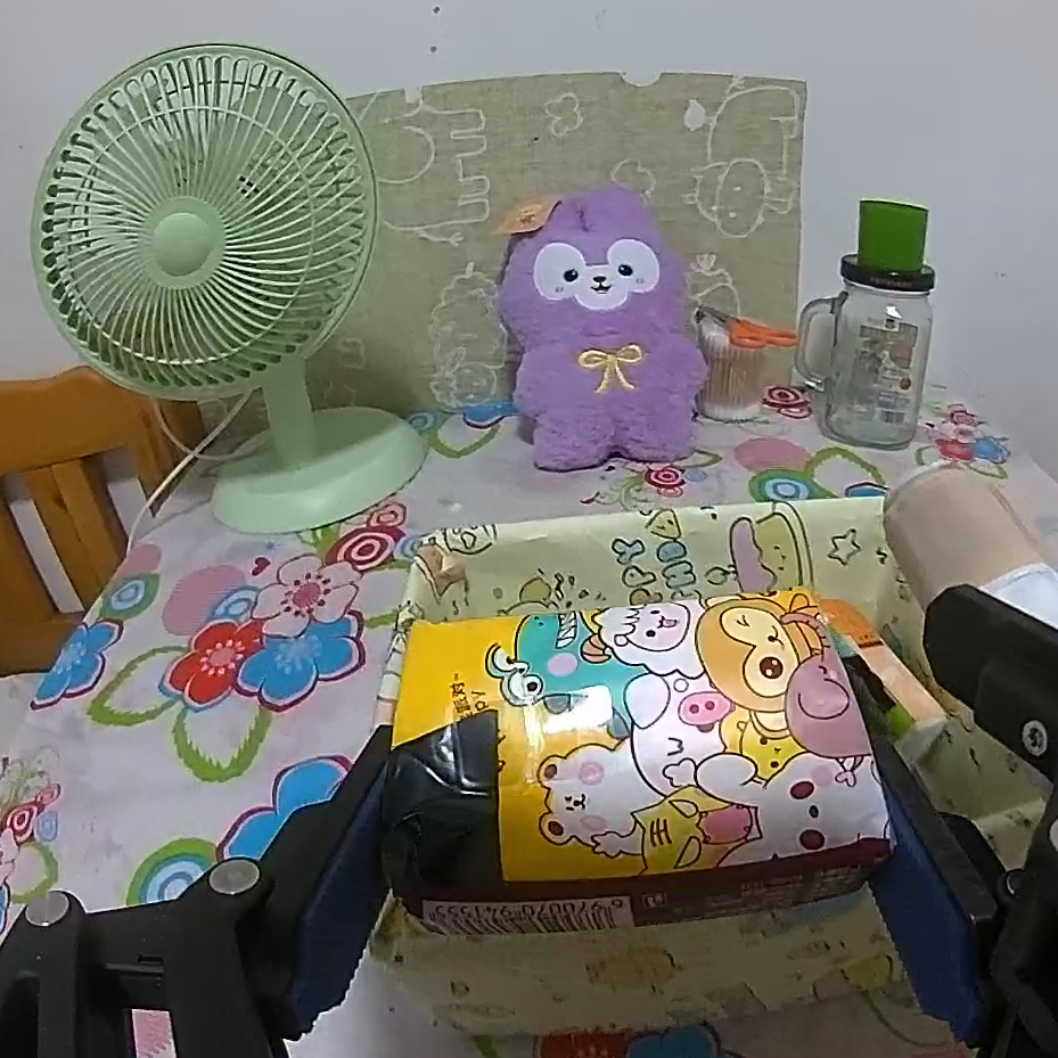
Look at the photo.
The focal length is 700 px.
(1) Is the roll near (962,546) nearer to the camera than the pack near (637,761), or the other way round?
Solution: pack
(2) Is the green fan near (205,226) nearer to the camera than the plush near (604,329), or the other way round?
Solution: green fan
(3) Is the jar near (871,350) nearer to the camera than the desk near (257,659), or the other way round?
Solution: desk
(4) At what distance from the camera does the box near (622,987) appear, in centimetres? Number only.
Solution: 14.7
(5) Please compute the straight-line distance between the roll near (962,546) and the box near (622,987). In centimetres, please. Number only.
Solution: 12.7
